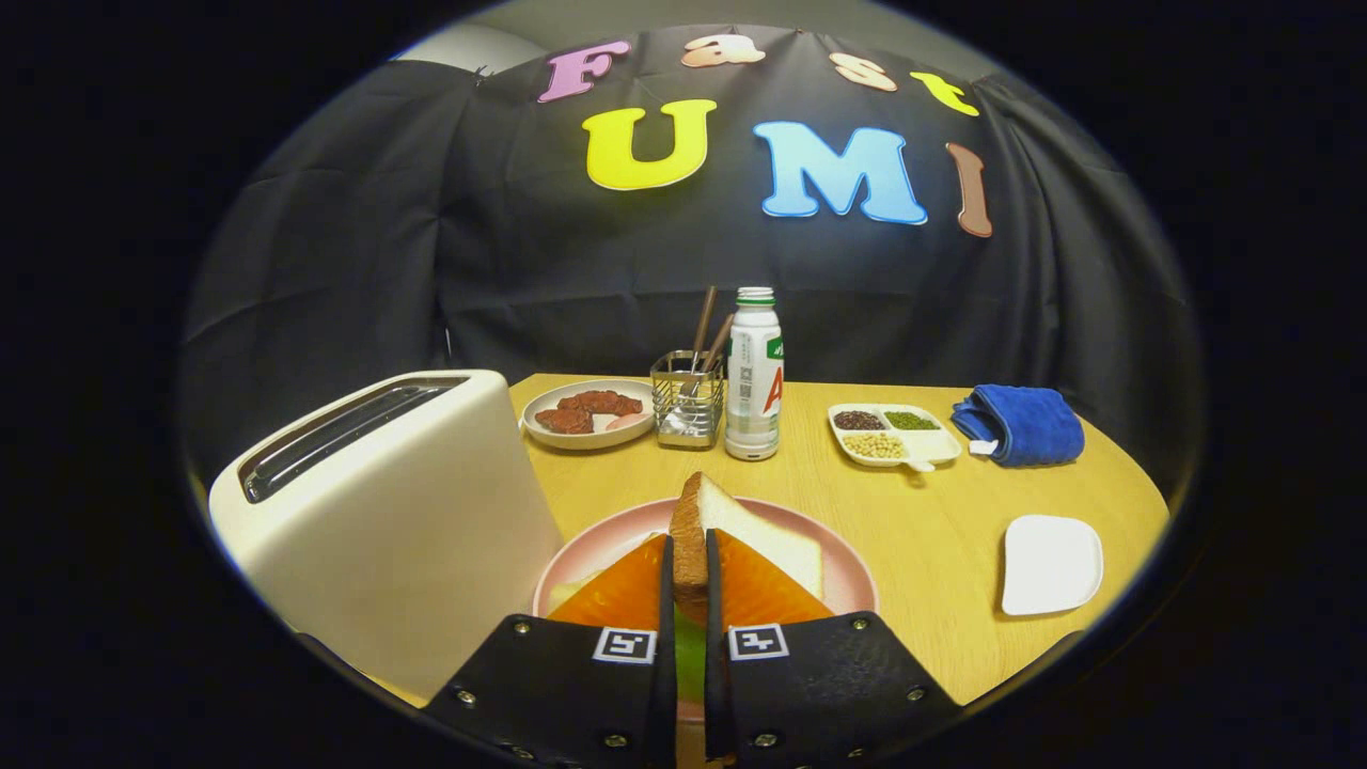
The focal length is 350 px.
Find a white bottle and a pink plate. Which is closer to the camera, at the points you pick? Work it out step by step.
White bottle: pixel (756, 334), depth ~ 32.5 cm
Pink plate: pixel (614, 535), depth ~ 24.5 cm
Compare the depths: 24.5 < 32.5
Closer to the camera: pink plate
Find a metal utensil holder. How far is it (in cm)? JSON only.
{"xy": [690, 393], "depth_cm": 39.8}
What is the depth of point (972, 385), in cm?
64.7
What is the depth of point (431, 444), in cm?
12.1
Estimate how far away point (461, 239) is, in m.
0.717
